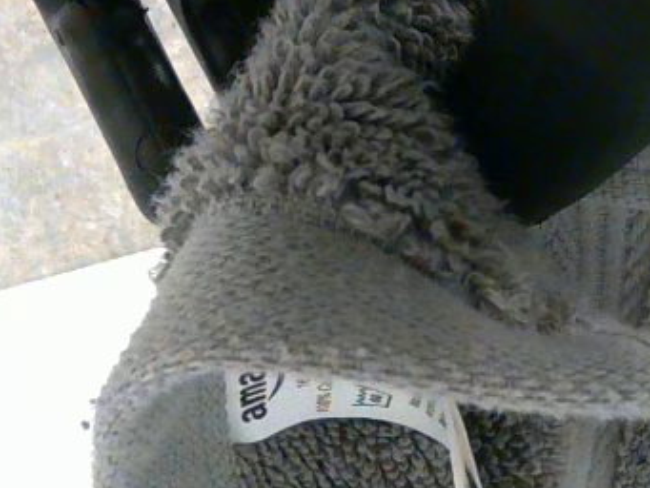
Which of point (107, 208) and point (46, 403) is at the front, depth-wise?
Answer:
Point (46, 403).
Which of point (33, 124) and point (69, 380) is at the front, depth-wise?
Answer:
Point (69, 380).
How far into the scene is point (10, 101), counting from the camera?
Answer:
63.5 cm.
please estimate depth for point (50, 307)
Answer:
60.9 cm.
Looking at this photo, what's the depth of point (101, 235)?
Answer:
68.0 cm.
Checking: how far is point (50, 307) from point (46, 403)?
Answer:
14.3 cm.
